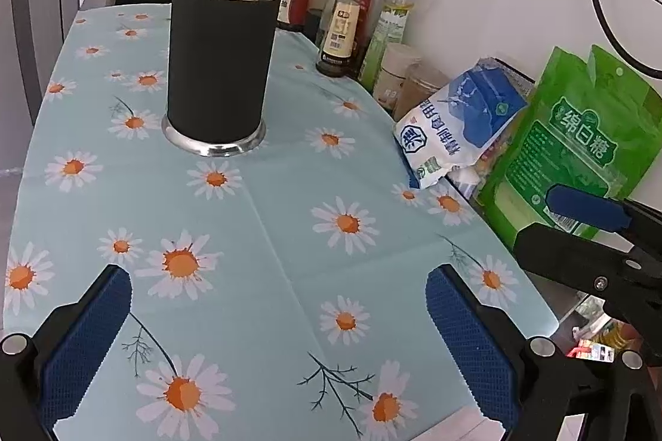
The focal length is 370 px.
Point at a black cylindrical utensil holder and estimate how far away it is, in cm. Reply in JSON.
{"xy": [221, 41], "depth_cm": 31.5}
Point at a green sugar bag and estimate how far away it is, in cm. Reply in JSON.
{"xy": [596, 125], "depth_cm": 26.1}
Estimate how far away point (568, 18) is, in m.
0.292
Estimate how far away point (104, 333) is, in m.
0.088
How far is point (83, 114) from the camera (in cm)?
40.4
